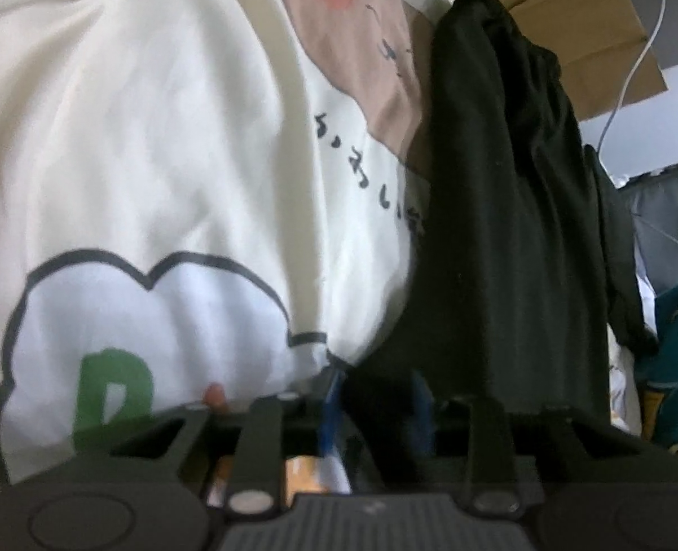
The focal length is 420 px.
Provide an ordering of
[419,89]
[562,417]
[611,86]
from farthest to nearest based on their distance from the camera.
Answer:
1. [611,86]
2. [419,89]
3. [562,417]

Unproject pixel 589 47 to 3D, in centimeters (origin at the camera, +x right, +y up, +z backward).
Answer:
(31.3, 29.5, -40.3)

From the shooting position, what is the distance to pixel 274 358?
0.133 meters

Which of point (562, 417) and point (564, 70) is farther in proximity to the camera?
point (564, 70)

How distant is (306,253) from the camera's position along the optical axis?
0.473 ft

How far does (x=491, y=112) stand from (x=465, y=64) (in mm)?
39

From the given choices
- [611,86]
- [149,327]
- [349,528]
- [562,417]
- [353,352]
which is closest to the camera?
[349,528]

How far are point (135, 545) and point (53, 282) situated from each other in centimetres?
7.2

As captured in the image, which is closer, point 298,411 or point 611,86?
point 298,411

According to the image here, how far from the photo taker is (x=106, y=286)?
0.100m

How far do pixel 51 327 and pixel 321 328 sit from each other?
0.290ft

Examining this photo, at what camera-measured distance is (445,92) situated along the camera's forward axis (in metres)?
0.223

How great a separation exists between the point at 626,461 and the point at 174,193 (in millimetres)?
135

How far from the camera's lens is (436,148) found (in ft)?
0.694

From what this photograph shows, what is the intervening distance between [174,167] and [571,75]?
1.768 ft

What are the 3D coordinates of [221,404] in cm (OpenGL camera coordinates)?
(-3.6, -3.9, -11.9)

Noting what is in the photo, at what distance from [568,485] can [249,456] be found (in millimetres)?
59

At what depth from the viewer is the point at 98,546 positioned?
44 mm

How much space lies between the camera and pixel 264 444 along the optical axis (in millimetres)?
80

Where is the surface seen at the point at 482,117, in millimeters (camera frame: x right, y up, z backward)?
(83, 93, -222)

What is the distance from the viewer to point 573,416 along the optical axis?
8.2cm

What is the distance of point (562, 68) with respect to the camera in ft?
1.455

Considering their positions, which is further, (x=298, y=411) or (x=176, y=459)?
(x=298, y=411)
